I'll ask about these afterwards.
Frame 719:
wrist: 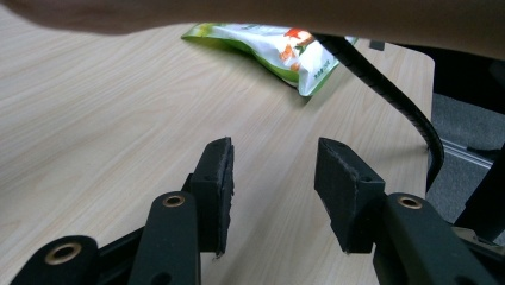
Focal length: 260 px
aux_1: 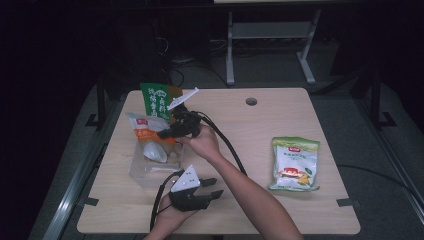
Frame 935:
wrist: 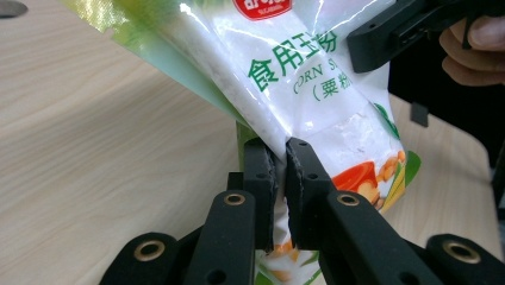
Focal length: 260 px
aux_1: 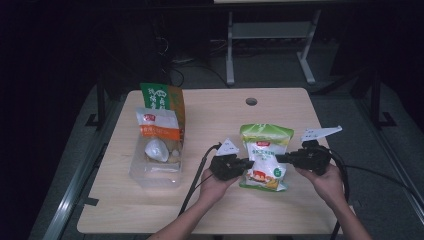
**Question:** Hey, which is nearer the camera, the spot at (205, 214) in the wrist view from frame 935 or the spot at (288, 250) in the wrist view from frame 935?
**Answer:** The spot at (288, 250) in the wrist view from frame 935 is closer.

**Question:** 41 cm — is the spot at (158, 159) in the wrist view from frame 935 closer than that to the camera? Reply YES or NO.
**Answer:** YES

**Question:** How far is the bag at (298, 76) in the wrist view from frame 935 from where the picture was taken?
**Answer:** It's roughly 10.0 cm from the lens.

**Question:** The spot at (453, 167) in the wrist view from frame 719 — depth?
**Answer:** 107.5 cm.

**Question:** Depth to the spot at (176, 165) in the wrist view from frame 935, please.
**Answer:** Depth: 19.0 cm.

